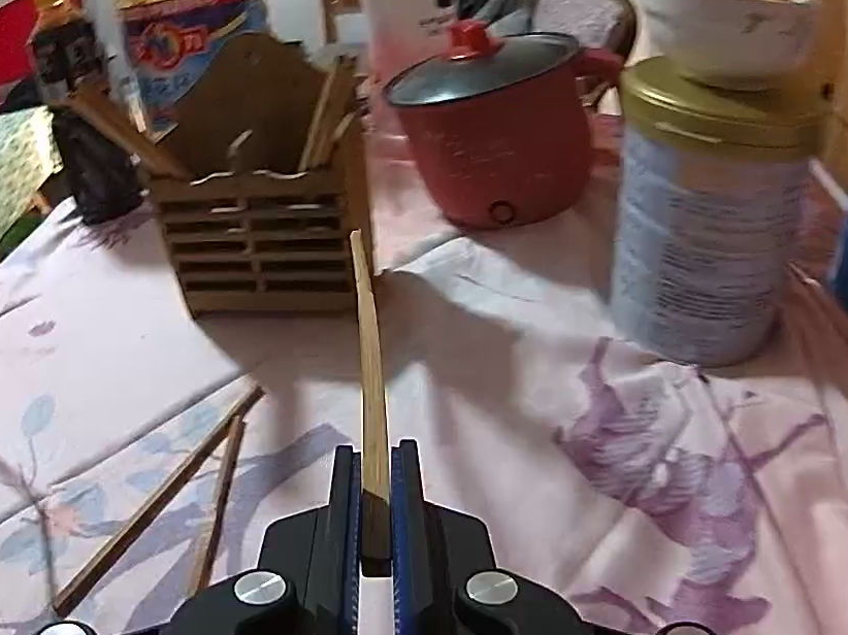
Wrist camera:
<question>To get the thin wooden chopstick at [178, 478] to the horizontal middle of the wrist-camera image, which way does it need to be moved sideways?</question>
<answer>Right.</answer>
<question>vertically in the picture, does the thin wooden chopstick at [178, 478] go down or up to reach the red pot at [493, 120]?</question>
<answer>Up.</answer>
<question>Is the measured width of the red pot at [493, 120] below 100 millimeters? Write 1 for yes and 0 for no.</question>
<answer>0</answer>
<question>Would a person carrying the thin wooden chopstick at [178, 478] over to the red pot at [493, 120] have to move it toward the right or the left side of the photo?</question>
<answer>Right.</answer>
